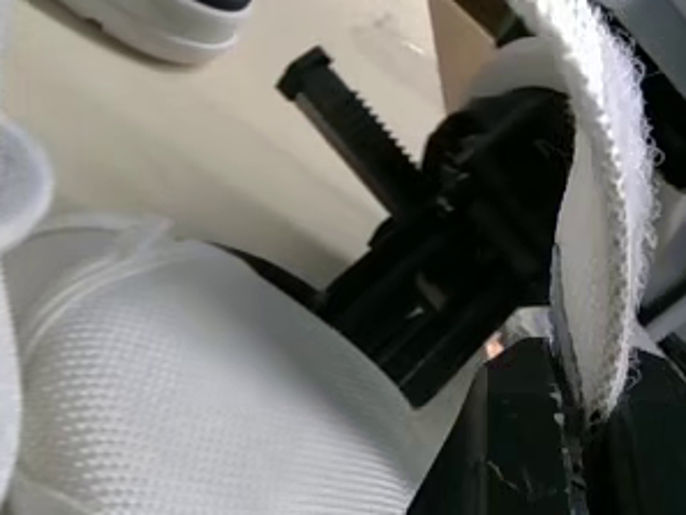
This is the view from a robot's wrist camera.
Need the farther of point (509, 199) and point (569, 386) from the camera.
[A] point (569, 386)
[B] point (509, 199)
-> B
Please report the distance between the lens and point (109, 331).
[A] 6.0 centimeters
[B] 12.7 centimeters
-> B
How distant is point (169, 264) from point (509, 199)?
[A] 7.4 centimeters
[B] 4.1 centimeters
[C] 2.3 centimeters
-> A
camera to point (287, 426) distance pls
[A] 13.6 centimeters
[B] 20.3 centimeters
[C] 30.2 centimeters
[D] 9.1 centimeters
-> A
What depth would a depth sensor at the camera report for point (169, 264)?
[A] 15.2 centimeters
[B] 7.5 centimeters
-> A
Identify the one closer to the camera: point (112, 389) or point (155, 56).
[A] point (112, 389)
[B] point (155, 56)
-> A
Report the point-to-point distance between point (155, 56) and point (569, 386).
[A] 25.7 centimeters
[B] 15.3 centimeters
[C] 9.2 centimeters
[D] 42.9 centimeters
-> A
